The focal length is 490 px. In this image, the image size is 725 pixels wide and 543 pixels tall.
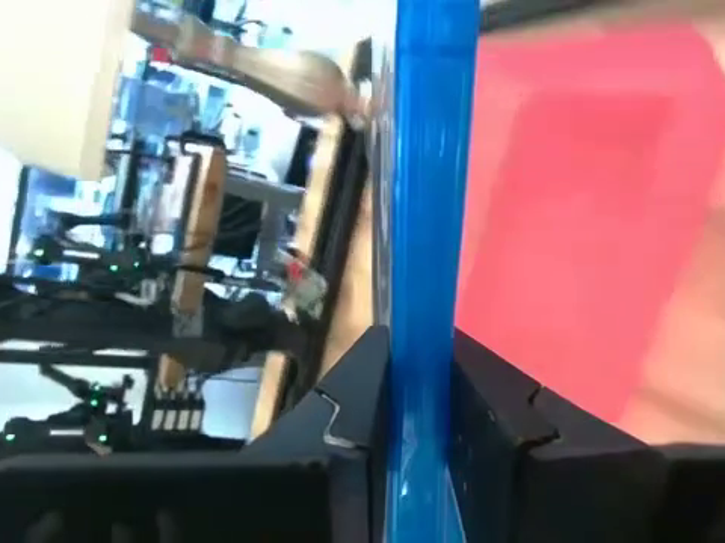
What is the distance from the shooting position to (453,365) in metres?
0.086

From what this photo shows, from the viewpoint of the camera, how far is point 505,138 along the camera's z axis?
15.69 inches

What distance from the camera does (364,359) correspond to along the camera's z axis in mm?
86

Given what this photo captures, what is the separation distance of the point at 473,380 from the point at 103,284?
52.2cm

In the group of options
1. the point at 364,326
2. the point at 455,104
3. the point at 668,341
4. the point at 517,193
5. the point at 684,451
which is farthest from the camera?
the point at 364,326

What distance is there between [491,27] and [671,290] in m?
0.288

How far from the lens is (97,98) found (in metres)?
0.294

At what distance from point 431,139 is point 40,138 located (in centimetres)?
33.7

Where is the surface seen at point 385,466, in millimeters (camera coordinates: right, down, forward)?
(4, 33, 82)

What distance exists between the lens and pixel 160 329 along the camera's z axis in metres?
0.516

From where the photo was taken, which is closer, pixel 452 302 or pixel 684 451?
pixel 684 451

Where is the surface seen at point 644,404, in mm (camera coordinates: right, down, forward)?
(160, 76, 272)

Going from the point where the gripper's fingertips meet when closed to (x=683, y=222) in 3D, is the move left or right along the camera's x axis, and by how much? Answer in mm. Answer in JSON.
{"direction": "right", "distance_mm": 165}

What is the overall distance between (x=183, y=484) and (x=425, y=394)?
0.056 meters

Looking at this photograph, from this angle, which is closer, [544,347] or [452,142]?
[452,142]

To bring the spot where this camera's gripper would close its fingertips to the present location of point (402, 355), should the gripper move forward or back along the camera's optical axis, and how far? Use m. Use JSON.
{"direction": "back", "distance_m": 0.025}

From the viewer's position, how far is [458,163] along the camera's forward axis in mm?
74

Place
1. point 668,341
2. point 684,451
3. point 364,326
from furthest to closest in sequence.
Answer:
point 364,326
point 668,341
point 684,451

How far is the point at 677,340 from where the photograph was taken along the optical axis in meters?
0.261

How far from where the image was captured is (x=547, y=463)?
5.4 cm

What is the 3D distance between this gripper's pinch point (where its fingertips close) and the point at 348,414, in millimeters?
45

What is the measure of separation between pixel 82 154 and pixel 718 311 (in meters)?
0.396

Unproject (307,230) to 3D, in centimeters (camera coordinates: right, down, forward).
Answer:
(-7.4, -5.6, 67.0)

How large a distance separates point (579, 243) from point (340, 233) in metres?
0.327

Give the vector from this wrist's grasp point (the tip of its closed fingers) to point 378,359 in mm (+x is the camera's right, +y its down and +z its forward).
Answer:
(-11, -3, -23)

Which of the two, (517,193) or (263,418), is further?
(263,418)

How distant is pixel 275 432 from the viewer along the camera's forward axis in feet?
0.206
